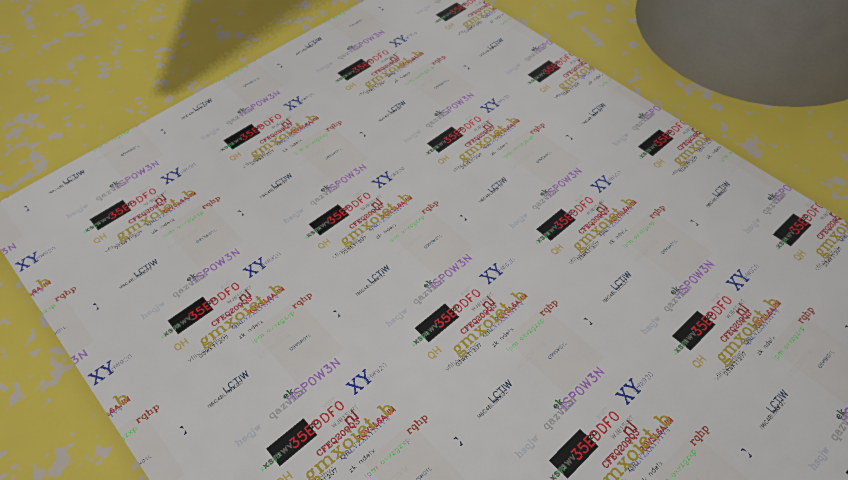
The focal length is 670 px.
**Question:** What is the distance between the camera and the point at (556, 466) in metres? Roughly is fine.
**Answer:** 0.18

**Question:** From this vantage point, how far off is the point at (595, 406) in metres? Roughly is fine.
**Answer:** 0.19

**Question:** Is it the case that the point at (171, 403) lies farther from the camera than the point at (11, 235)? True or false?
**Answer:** False.

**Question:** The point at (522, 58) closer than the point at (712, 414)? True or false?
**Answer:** False.

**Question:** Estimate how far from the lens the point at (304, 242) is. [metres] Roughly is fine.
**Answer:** 0.22

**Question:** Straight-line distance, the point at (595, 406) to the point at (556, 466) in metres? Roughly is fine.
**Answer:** 0.02

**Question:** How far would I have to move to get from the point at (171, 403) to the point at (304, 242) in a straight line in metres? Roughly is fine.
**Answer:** 0.06

